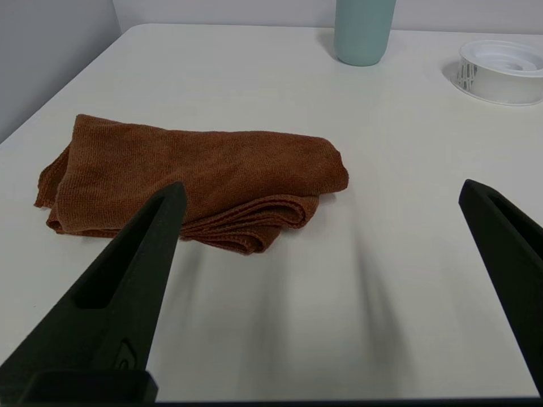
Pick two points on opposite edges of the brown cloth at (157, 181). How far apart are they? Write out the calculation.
Real size ≈ 18.5 cm
Endpoints: (44, 169), (318, 199)
Size in pixels = √((318 - 44)² + (199 - 169)²) = 276 px
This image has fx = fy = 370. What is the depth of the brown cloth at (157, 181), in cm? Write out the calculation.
Depth = focal length · real size / size in pixels = 370 · 18.5 / 276 = 24.8 cm
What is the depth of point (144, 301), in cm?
8.6
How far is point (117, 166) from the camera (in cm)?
22.8
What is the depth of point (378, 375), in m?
0.17
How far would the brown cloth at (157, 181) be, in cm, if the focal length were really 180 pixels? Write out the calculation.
Depth = focal length · real size / size in pixels = 180 · 18.5 / 276 = 12.1 cm
